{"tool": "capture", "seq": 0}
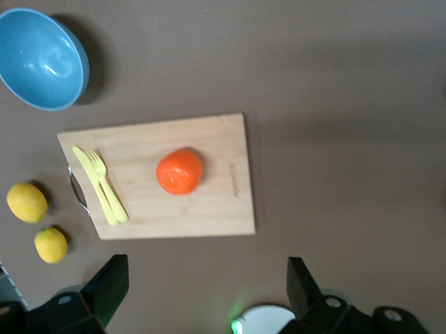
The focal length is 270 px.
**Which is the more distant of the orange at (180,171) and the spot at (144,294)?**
spot at (144,294)

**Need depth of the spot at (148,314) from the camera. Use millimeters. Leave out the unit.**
693

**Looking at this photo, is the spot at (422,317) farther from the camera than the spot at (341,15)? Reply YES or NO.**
YES

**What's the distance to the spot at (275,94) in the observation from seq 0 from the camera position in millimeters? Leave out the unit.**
425

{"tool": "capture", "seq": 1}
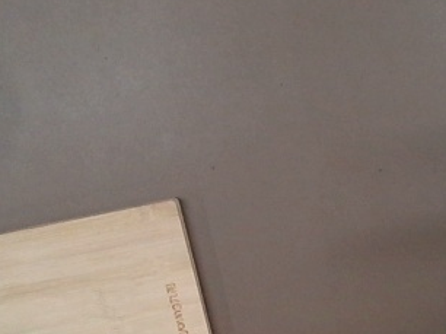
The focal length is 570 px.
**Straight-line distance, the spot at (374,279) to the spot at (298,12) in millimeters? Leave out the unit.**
277

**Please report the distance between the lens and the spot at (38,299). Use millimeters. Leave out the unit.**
598

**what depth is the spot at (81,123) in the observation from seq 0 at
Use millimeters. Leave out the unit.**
475

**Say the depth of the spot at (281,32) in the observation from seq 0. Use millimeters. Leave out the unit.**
386

